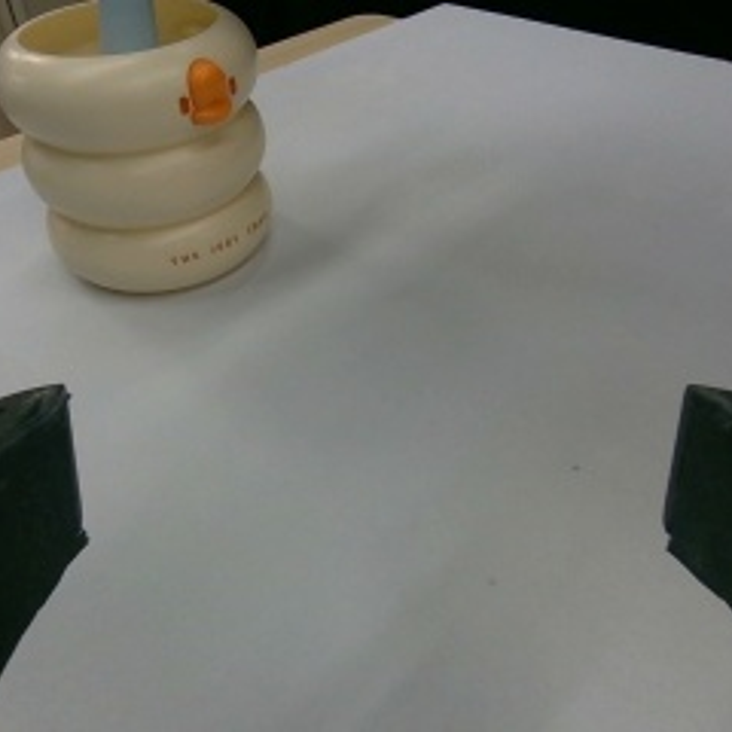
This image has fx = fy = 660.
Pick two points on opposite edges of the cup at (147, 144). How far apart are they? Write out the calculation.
Physical size ≈ 9.7 cm
Edges: (24, 158), (263, 132)
Size in pixels = √((263 − 24)² + (158 − 132)²) = 240 px
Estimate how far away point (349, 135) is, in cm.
40.9
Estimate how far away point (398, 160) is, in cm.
38.4
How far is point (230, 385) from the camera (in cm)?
25.5
